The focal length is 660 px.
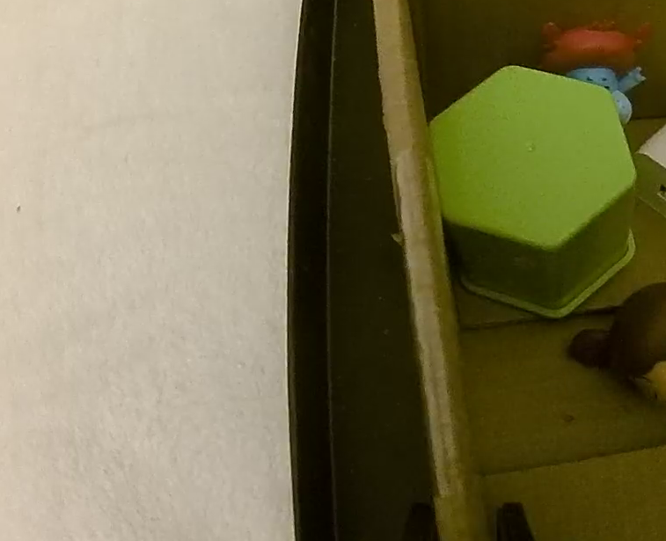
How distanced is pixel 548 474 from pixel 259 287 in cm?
11.0

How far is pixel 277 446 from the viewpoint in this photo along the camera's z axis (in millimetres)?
195

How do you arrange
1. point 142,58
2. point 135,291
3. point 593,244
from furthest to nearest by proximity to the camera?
1. point 142,58
2. point 135,291
3. point 593,244

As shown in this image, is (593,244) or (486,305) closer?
(593,244)

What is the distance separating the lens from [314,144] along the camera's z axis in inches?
8.55

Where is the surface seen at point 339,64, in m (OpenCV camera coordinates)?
(0.000, -0.080, 0.248)

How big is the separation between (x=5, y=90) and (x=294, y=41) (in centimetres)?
15.0

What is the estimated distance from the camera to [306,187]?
0.205m

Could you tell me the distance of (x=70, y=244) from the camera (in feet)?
0.794

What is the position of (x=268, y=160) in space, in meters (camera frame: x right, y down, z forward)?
(-0.024, -0.040, 0.237)

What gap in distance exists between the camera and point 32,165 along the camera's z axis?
0.264 m

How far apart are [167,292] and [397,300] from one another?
8.1cm

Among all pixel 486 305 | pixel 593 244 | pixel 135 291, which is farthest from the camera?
pixel 135 291

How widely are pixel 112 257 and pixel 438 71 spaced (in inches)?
5.25

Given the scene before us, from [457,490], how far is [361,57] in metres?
0.195

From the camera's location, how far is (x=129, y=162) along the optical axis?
251 millimetres

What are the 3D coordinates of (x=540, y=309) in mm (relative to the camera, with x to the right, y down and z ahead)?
(57, 10, 175)

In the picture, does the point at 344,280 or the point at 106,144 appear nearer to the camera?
the point at 344,280

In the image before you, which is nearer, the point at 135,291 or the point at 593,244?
the point at 593,244

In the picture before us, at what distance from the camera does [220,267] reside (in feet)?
0.732

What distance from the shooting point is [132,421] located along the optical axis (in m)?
0.209

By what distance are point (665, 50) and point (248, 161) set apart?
0.483 ft

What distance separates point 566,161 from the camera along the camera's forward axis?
0.144 metres
